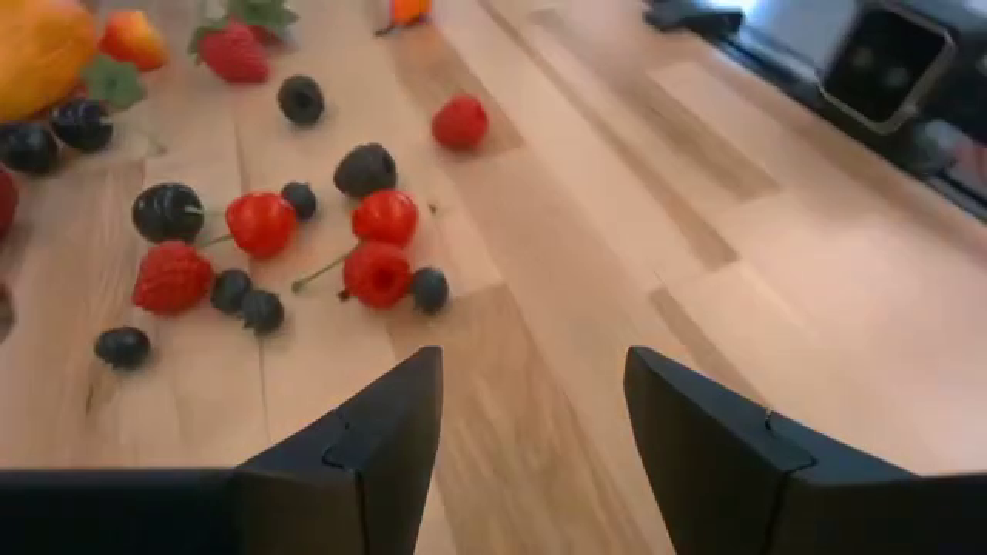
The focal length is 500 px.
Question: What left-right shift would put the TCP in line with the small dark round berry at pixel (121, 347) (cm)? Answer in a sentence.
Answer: The side-to-side move that centers the gripper on the small dark round berry at pixel (121, 347) is 13.3cm left.

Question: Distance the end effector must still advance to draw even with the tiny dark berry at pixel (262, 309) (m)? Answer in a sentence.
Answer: The approach depth from the fingertips to the tiny dark berry at pixel (262, 309) is about 0.058m.

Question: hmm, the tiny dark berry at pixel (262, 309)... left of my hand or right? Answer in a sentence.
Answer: Relative to my fingers, the tiny dark berry at pixel (262, 309) is on my left.

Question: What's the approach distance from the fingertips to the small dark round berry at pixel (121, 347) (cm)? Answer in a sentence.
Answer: Looking down the gripper's axis, the fingertips are behind the small dark round berry at pixel (121, 347) by 4.7cm.

